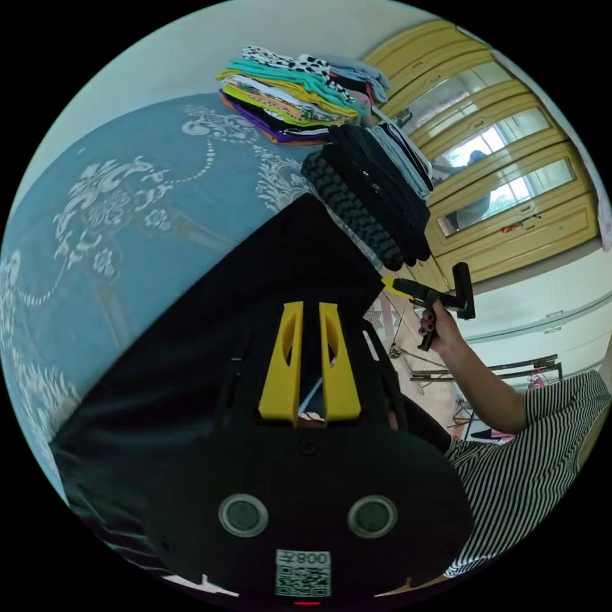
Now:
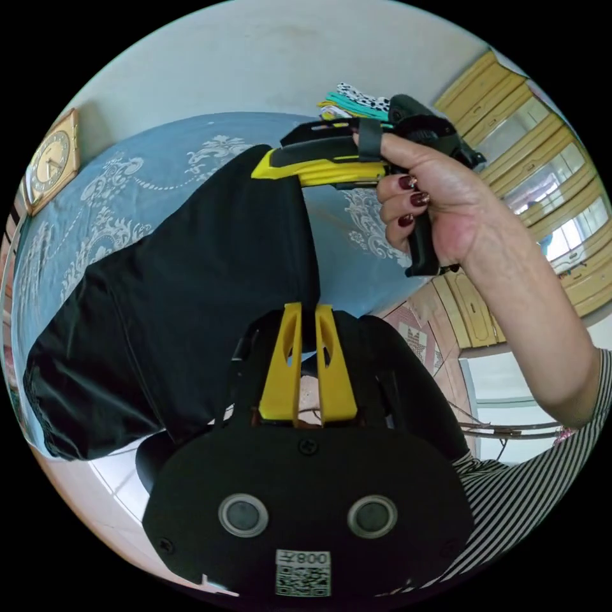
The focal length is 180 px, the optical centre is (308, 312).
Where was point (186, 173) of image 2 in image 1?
[55, 257]
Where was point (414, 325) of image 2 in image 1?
hidden
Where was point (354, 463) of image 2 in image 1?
on the gripper
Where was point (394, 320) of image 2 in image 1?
hidden
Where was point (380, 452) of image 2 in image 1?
on the gripper
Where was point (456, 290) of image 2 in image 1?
hidden
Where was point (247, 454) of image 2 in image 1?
on the gripper
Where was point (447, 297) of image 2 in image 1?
hidden
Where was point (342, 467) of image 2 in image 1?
on the gripper
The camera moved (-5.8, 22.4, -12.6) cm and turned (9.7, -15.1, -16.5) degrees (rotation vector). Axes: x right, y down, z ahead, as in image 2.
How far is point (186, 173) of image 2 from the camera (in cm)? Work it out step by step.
In image 1: (55, 257)
Lens distortion: too large to triangulate
Depth ≈ 41.1 cm
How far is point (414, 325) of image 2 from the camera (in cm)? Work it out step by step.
In image 1: hidden, so can't triangulate
Depth ≈ 152.9 cm
